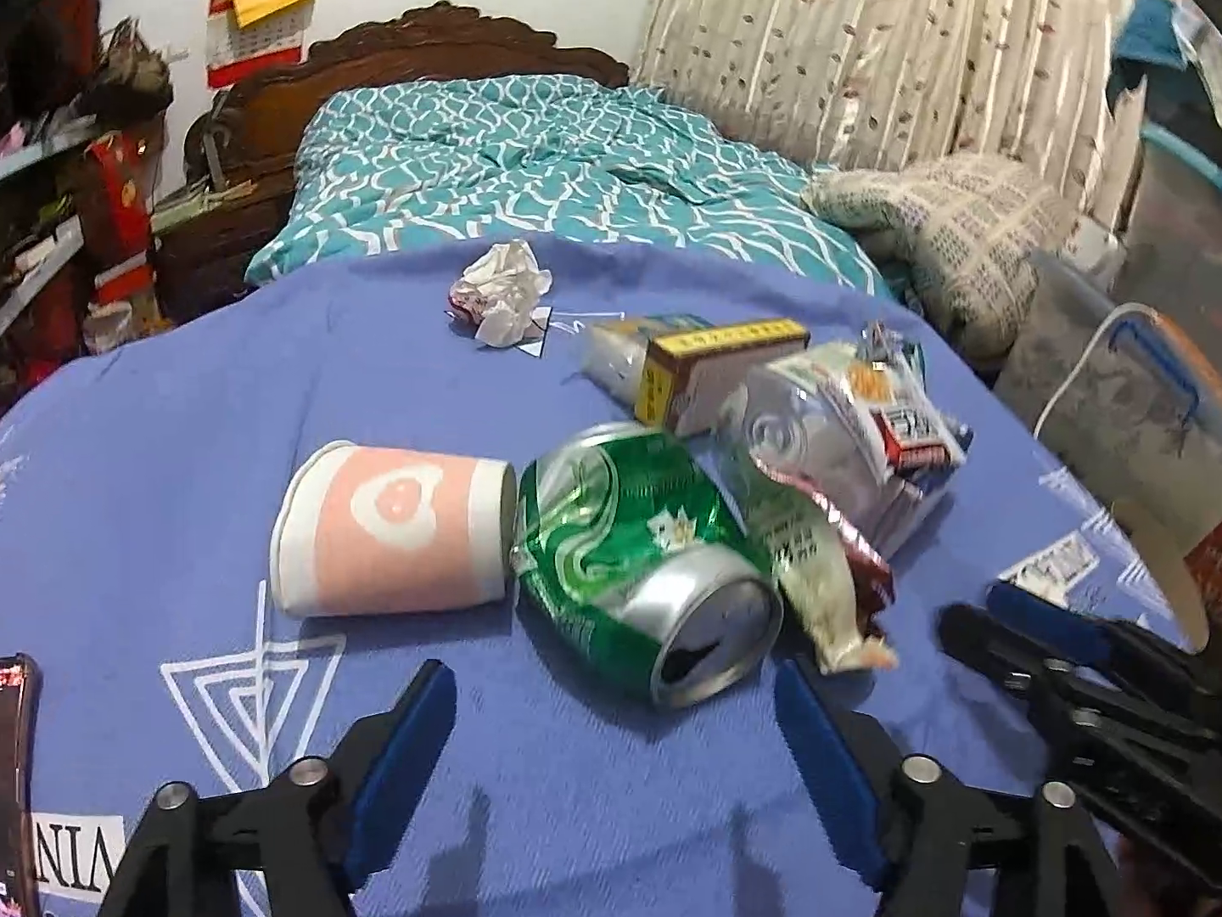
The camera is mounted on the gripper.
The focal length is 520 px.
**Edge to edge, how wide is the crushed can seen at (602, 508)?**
11 cm

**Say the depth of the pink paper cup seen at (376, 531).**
16 cm

